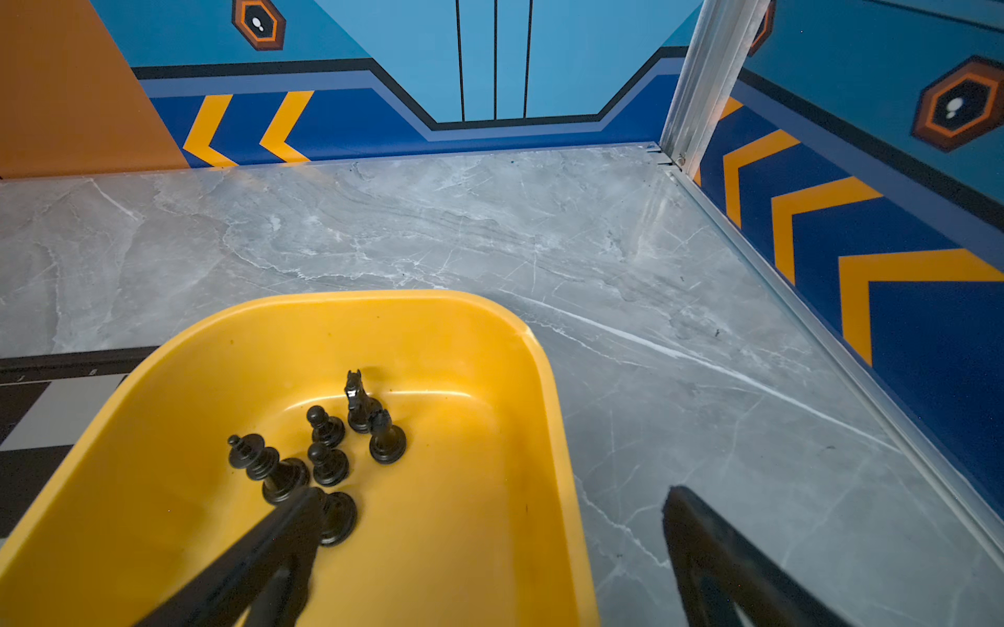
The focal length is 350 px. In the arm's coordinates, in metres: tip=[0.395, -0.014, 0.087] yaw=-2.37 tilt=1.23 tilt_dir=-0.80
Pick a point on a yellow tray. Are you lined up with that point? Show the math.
Yellow tray: pixel (465, 547)
Where the gripper would land if lowered straight down: (487, 560)
Gap right in the image ~ -0.009 m
Gap up in the image ~ 0.005 m
Image right, in the arm's axes = (cos(yaw), sin(yaw)) = (cos(-2.37), sin(-2.37)) = (-0.717, -0.697)
Image up, in the arm's axes = (-sin(yaw), cos(yaw)) = (0.697, -0.717)
Move = gap right * image right + gap up * image up = -0.009 * (-0.717, -0.697) + 0.005 * (0.697, -0.717) = (0.010, 0.003) m
New position = tip + move = (0.395, -0.014) + (0.010, 0.003) = (0.405, -0.011) m
Length of the move = sqrt(0.010**2 + 0.003**2) = 0.010 m
Lined up (within 0.02 m)? 0.010 < 0.02, so yes
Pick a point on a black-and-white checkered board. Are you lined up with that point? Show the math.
Black-and-white checkered board: pixel (85, 384)
Where the gripper would land if lowered straight down: (487, 560)
Gap right in the image ~ -0.208 m
Gap up in the image ~ 0.070 m
Image right, in the arm's axes = (cos(yaw), sin(yaw)) = (cos(-2.37), sin(-2.37)) = (-0.717, -0.697)
Image up, in the arm's axes = (-sin(yaw), cos(yaw)) = (0.697, -0.717)
Move = gap right * image right + gap up * image up = -0.208 * (-0.717, -0.697) + 0.070 * (0.697, -0.717) = (0.198, 0.095) m
New position = tip + move = (0.395, -0.014) + (0.198, 0.095) = (0.593, 0.081) m
Length of the move = sqrt(0.198**2 + 0.095**2) = 0.220 m
Lined up (within 0.02 m)? 0.220 >= 0.02, so no
